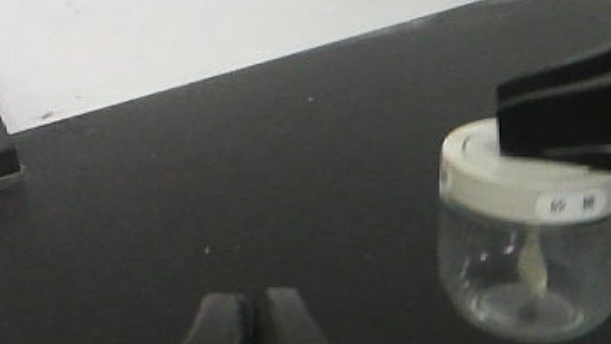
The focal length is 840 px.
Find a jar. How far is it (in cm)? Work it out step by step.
Position in the image: (532, 229)
Edges: (525, 339), (536, 161)
Apparent span = √((536 - 525)² + (339 - 161)²) = 178 px
Actual span ≈ 7.2 cm
Depth = focal length × actual span / apparent span = 840 × 7.2 / 178 = 34.0 cm
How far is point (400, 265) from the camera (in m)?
0.55
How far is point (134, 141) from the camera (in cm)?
77.0
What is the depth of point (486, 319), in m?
0.35
